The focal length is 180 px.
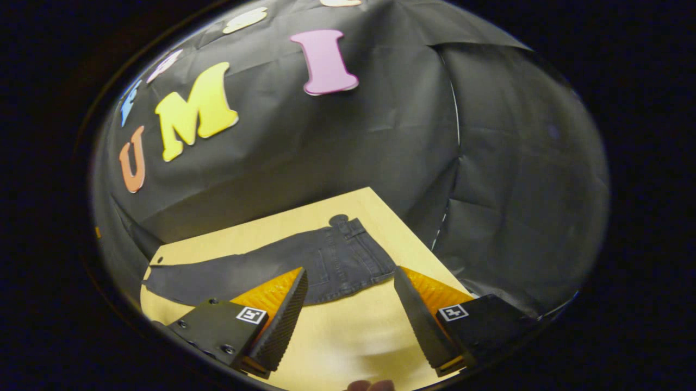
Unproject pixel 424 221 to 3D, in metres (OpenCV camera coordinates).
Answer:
(0.339, 0.108, 0.732)

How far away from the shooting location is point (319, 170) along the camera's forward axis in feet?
1.737

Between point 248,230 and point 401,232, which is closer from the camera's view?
point 401,232

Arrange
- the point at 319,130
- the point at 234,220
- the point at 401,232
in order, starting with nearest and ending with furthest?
the point at 401,232, the point at 319,130, the point at 234,220

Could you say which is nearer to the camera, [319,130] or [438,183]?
[319,130]

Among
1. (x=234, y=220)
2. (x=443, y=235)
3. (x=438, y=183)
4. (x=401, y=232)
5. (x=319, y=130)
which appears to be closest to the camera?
(x=401, y=232)

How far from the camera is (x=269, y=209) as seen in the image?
0.543m

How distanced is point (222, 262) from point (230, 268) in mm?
37

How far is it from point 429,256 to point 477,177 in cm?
50.4

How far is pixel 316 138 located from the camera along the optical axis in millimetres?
471

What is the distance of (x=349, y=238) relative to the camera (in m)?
0.342

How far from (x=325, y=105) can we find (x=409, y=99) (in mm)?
275

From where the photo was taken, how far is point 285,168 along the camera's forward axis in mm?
489

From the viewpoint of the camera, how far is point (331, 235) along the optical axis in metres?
0.363

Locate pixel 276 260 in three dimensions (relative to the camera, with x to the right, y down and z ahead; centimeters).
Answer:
(-15.3, 14.4, 32.2)

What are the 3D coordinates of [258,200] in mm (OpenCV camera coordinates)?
(-297, -1, 512)

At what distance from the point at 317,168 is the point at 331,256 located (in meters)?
0.321

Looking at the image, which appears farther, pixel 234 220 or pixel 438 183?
pixel 438 183

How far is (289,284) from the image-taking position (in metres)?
0.108

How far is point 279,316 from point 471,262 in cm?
97.5

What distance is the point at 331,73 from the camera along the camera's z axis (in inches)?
14.46

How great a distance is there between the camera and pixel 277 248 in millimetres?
357

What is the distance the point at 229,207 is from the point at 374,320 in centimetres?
55.8
